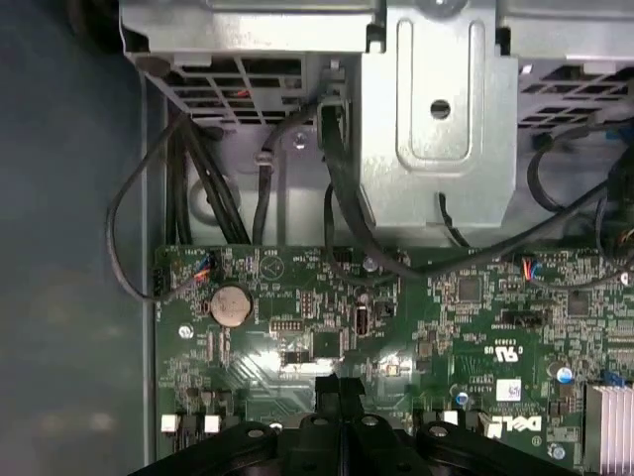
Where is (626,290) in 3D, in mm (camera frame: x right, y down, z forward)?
(165, 25, 207)

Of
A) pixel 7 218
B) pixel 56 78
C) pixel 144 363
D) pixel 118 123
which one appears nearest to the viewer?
pixel 7 218

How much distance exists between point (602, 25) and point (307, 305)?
6.34 inches

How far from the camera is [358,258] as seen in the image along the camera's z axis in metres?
0.204

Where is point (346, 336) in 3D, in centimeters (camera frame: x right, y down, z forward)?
(1.5, 4.9, 20.5)

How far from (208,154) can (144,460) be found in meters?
0.161

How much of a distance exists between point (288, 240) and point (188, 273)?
0.056 metres

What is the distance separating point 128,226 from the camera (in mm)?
178

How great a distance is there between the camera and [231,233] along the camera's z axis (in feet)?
0.694

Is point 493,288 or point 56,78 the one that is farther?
point 493,288

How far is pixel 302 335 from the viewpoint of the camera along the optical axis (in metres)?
0.205

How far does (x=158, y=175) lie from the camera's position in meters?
0.210

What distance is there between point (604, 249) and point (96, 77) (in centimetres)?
25.0

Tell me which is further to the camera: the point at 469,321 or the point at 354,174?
the point at 469,321

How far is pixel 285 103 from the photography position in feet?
0.566

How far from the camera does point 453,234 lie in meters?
0.209

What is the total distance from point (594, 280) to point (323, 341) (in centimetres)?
14.8

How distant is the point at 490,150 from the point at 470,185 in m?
0.013

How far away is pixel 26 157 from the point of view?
0.111 meters

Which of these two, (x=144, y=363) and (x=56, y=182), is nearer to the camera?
(x=56, y=182)

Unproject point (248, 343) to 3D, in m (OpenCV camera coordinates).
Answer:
(-0.036, 0.052, 0.204)

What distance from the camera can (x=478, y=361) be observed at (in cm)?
20.7

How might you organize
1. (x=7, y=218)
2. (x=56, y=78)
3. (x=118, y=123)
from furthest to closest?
1. (x=118, y=123)
2. (x=56, y=78)
3. (x=7, y=218)
